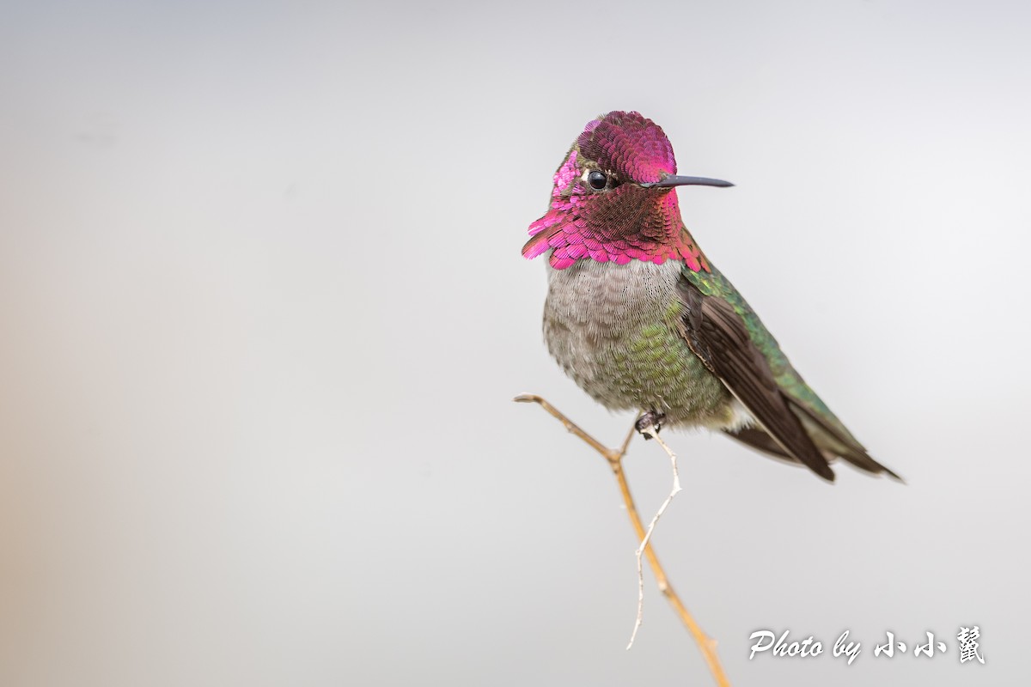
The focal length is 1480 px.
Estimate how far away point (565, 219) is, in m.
0.254
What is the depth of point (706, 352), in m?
0.264
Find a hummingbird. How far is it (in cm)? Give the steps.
Position in the image: (665, 306)
Edges: (560, 167), (826, 479)
Apparent span = √((826 − 560)² + (479 − 167)²) = 410 px
Actual span ≈ 7.3 cm
Depth = focal length × actual span / apparent span = 1480 × 7.3 / 410 = 26.4 cm
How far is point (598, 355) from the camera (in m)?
0.264
